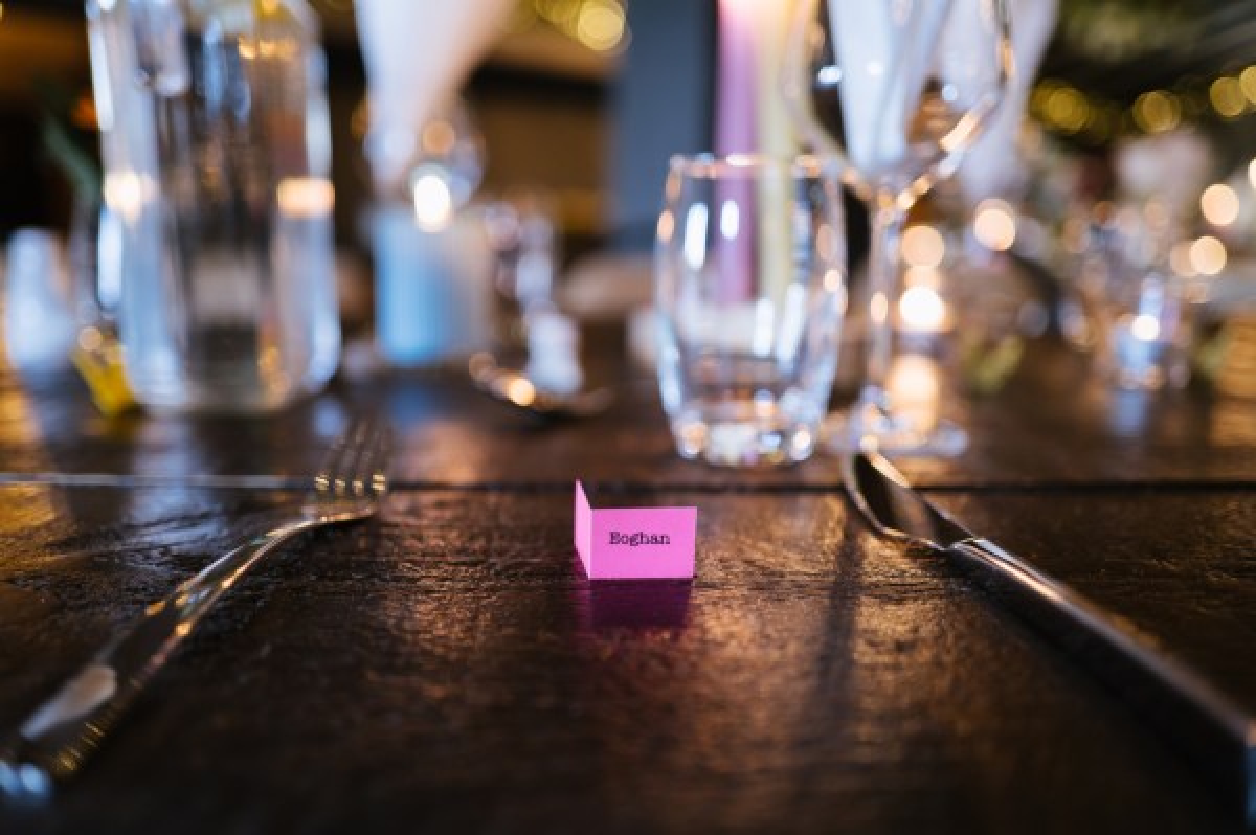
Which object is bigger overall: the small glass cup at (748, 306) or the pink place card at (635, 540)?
small glass cup
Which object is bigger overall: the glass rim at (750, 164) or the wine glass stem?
wine glass stem
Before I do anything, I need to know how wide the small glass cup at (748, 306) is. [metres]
0.065
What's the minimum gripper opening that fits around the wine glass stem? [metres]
0.008
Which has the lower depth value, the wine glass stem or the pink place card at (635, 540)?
pink place card
